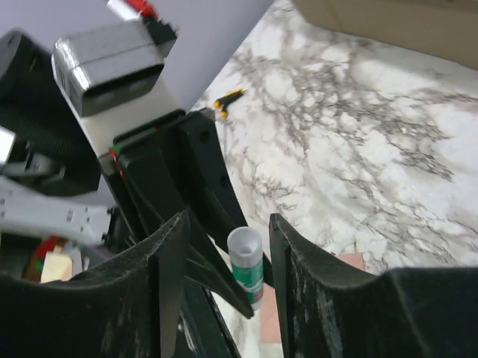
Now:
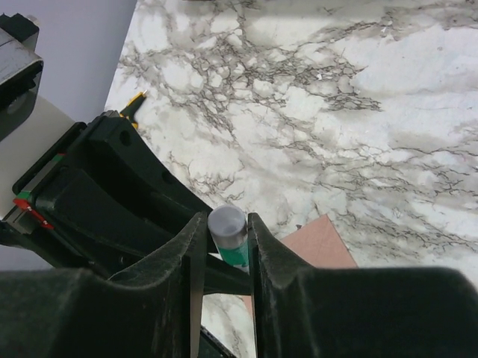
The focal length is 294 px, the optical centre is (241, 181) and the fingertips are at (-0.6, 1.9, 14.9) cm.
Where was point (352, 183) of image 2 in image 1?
[396, 235]
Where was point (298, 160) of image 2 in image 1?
[355, 197]
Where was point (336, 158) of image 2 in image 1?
[390, 208]
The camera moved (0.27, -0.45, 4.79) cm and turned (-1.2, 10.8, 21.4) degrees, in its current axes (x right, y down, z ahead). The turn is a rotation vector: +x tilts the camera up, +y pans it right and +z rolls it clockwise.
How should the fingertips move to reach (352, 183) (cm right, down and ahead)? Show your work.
Same point in image 1: (396, 235)
Lens distortion: small, but there's too little parallax to triangulate reliably
Estimated depth ≈ 34.5 cm
Right of the camera = (x − centre x) × depth ÷ focal length = (352 − 241) × 34.5 ÷ 294 = 13.0 cm
Down from the camera = (y − centre y) × depth ÷ focal length = (183 − 181) × 34.5 ÷ 294 = 0.2 cm
Offset = (right, down, depth) − fingertips = (13.0, 0.2, 34.5) − (-0.6, 1.9, 14.9) = (13.6, -1.7, 19.6) cm
Between the fingers? no
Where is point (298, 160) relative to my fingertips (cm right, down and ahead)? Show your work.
Same point in image 1: (355, 197)
Lens distortion: small
With the camera's turn undone = (355, 197) rotated by (1.2, -10.8, -21.4) degrees = (293, 160)
Parallax in x = 293 − 298 = -5 px, too small to triangulate
Estimated depth ≈ 38.4 cm
Right of the camera = (x − centre x) × depth ÷ focal length = (298 − 241) × 38.4 ÷ 294 = 7.4 cm
Down from the camera = (y − centre y) × depth ÷ focal length = (160 − 181) × 38.4 ÷ 294 = -2.7 cm
Offset = (right, down, depth) − fingertips = (7.4, -2.7, 38.4) − (-0.6, 1.9, 14.9) = (8.0, -4.6, 23.5) cm
Between the fingers? no
